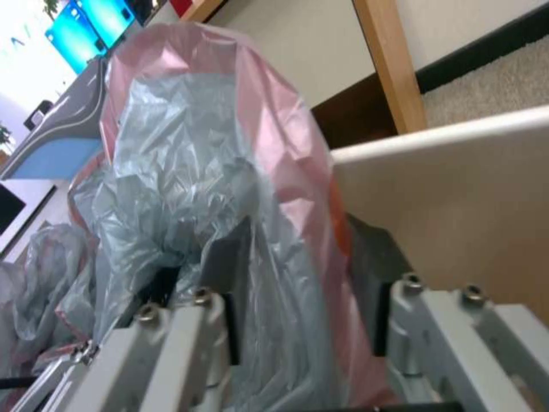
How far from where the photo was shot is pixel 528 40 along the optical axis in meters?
0.626

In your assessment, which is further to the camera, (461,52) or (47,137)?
(47,137)

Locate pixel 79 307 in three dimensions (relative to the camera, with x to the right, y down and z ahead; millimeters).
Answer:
(-509, 195, 719)

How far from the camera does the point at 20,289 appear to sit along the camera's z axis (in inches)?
31.29

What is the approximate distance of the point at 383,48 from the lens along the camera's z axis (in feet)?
1.117

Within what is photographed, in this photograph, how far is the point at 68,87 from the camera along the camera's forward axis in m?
4.464

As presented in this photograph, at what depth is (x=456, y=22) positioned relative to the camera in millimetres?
628

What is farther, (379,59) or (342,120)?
(342,120)

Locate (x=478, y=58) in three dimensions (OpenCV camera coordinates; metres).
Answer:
(0.488, -0.270, 0.662)

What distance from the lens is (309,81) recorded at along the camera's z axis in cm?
39.0

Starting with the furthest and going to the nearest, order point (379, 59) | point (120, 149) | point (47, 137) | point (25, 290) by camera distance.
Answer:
point (47, 137), point (25, 290), point (379, 59), point (120, 149)

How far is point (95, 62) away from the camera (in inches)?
183.02

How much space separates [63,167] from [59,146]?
265 mm

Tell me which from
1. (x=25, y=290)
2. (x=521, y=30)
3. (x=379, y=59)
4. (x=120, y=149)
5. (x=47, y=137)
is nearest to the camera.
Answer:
(x=120, y=149)

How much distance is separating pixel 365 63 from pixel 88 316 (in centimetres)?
79.7

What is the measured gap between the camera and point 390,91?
0.358 metres

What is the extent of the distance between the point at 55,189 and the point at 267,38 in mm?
5676

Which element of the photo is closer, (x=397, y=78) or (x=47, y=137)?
(x=397, y=78)

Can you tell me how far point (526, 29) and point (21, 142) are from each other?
579.1cm

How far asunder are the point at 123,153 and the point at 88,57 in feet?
19.306

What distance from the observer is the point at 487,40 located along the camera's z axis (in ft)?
2.094

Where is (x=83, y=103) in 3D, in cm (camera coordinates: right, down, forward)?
(-311.5, -126.7, 448.6)

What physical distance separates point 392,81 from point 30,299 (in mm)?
1006
